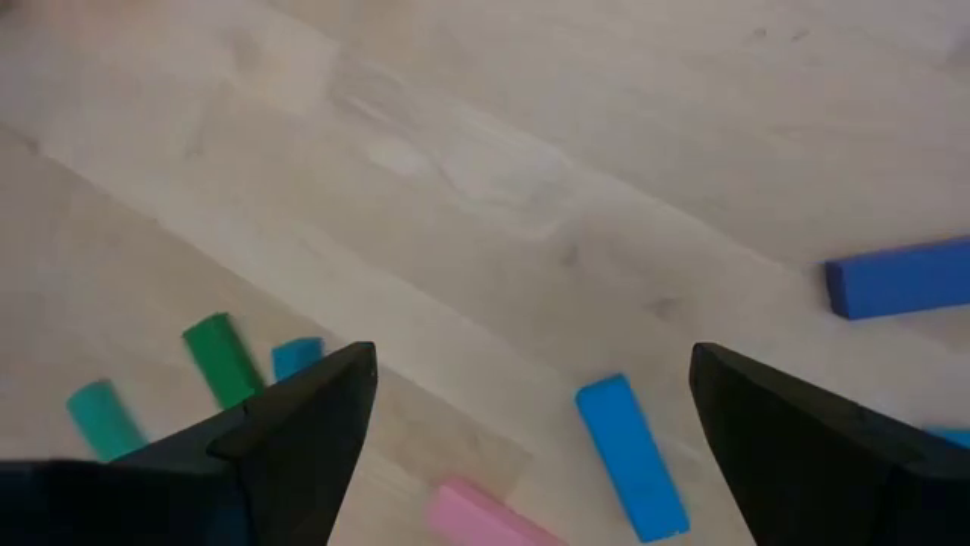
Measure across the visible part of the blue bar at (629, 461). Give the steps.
Actual size ≈ 2.5 cm
Edge pixels: (608, 471), (658, 449)
Size in pixels = √((658 - 608)² + (471 - 449)²) = 55 px
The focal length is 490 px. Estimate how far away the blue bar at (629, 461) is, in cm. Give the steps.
Distance = focal length × actual size / size in pixels = 490 × 2.5 / 55 = 22.3 cm
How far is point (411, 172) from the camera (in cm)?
25.1
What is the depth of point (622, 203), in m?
0.229
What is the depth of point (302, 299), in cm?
27.4
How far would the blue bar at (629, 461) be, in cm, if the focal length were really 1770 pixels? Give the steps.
Distance = focal length × actual size / size in pixels = 1770 × 2.5 / 55 = 80.5 cm
